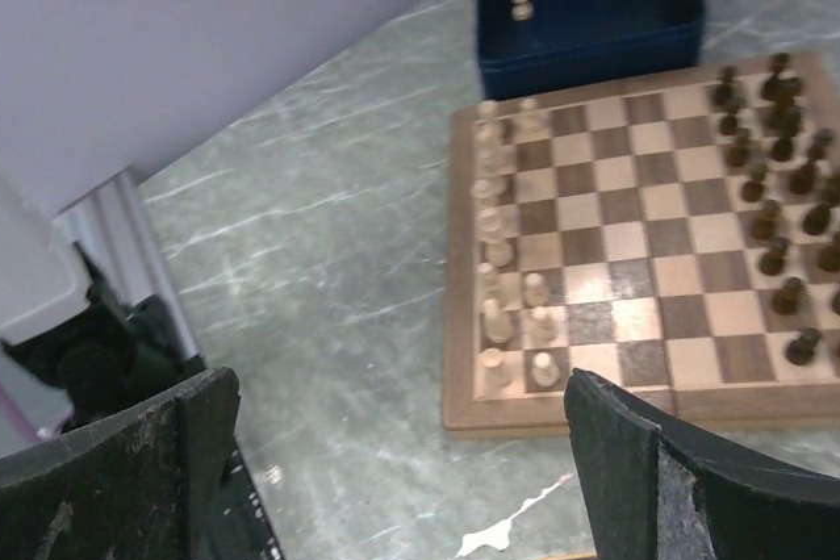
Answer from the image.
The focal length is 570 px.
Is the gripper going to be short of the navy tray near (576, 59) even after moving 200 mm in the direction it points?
Yes.
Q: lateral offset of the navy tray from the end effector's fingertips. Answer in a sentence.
The side-to-side move that centers the gripper on the navy tray is 129 mm right.
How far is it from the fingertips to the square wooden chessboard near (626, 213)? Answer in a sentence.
The distance separating the square wooden chessboard from the fingertips is 312 mm.
